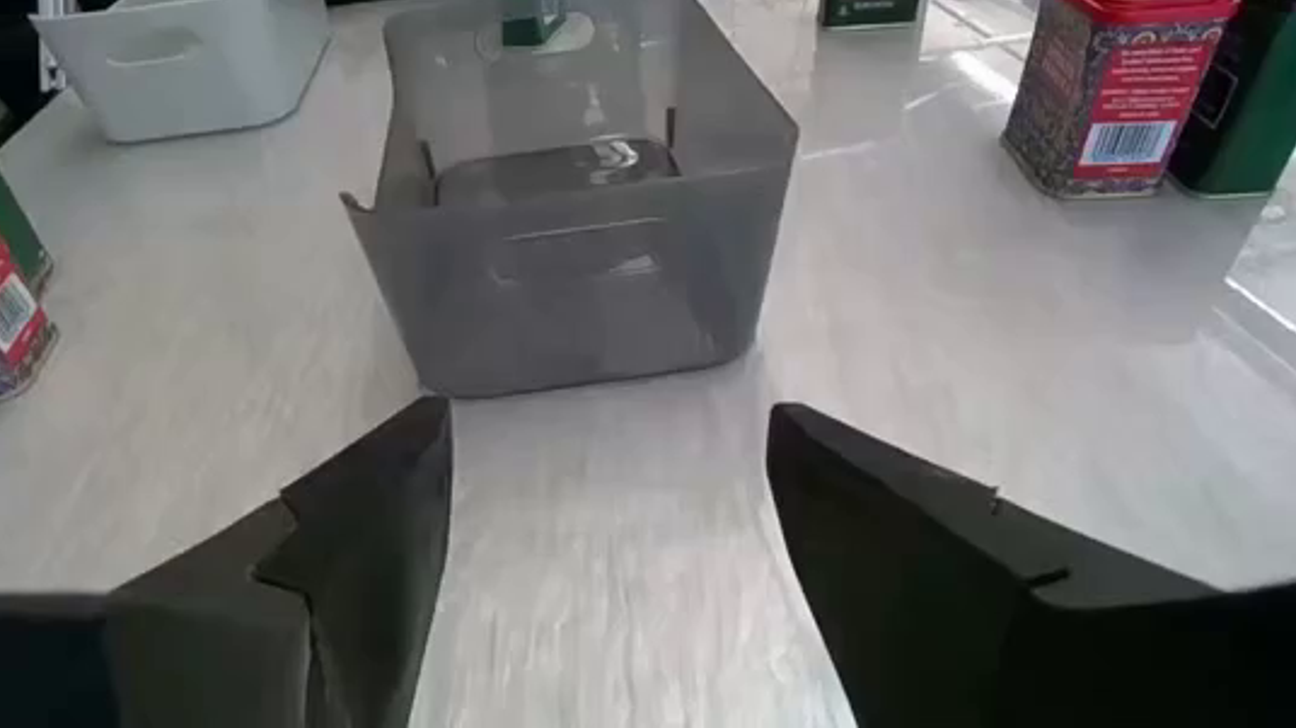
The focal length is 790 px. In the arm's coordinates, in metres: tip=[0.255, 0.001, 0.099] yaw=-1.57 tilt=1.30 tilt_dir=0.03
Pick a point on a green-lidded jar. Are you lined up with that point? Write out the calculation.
Green-lidded jar: at (1244, 126)
Where the gripper would land if it went straight down: below the picture
Error right in the picture ~ 0.269 m
Error up in the picture ~ 0.217 m
Picture right, in the arm's axes = (cos(yaw), sin(yaw)) = (cos(-1.57), sin(-1.57)) = (0.001, -1.000)
Picture up, in the arm's axes = (-sin(yaw), cos(yaw)) = (1.000, 0.001)
Move = error right * picture right + error up * picture up = 0.269 * (0.001, -1.000) + 0.217 * (1.000, 0.001) = (0.217, -0.269) m
Target = tip + move = (0.255, 0.001) + (0.217, -0.269) = (0.472, -0.268) m
Length of the move = sqrt(0.217**2 + (-0.269)**2) = 0.346 m
Lined up (within 0.02 m)? 0.346 >= 0.02, so no
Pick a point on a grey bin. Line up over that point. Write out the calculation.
Grey bin: at (571, 276)
Where the gripper would land if it went straight down: below the picture
Error right in the picture ~ -0.005 m
Error up in the picture ~ 0.127 m
Picture right, in the arm's axes = (cos(yaw), sin(yaw)) = (cos(-1.57), sin(-1.57)) = (0.001, -1.000)
Picture up, in the arm's axes = (-sin(yaw), cos(yaw)) = (1.000, 0.001)
Move = error right * picture right + error up * picture up = -0.005 * (0.001, -1.000) + 0.127 * (1.000, 0.001) = (0.127, 0.005) m
Target = tip + move = (0.255, 0.001) + (0.127, 0.005) = (0.382, 0.006) m
Length of the move = sqrt(0.127**2 + 0.005**2) = 0.127 m
Lined up before moving (within 0.02 m)? 0.127 >= 0.02, so no
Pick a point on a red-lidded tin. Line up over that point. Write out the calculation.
Red-lidded tin: at (1137, 13)
Where the gripper would land if it went straight down: below the picture
Error right in the picture ~ 0.219 m
Error up in the picture ~ 0.228 m
Picture right, in the arm's axes = (cos(yaw), sin(yaw)) = (cos(-1.57), sin(-1.57)) = (0.001, -1.000)
Picture up, in the arm's axes = (-sin(yaw), cos(yaw)) = (1.000, 0.001)
Move = error right * picture right + error up * picture up = 0.219 * (0.001, -1.000) + 0.228 * (1.000, 0.001) = (0.228, -0.219) m
Target = tip + move = (0.255, 0.001) + (0.228, -0.219) = (0.483, -0.218) m
Length of the move = sqrt(0.228**2 + (-0.219)**2) = 0.316 m
Lined up before moving (within 0.02 m)? 0.316 >= 0.02, so no
